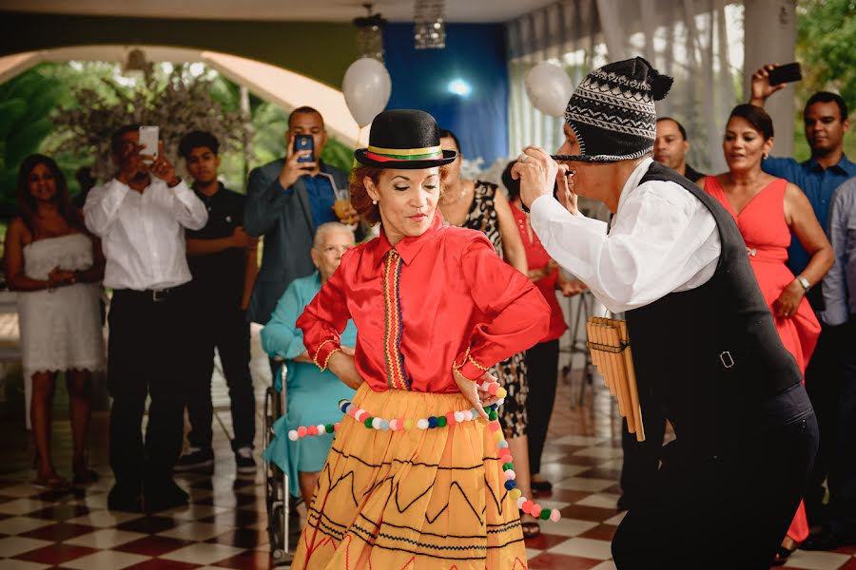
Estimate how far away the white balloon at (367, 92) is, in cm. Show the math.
Endpoints: (366, 56), (366, 126)
Physical size ≈ 38.6 cm
Apparent size = 126 − 56 = 70 px
Focal length ≈ 1040 px
Distance = focal length × physical size / apparent size = 1040 × 38.6 / 70 = 573.5 cm
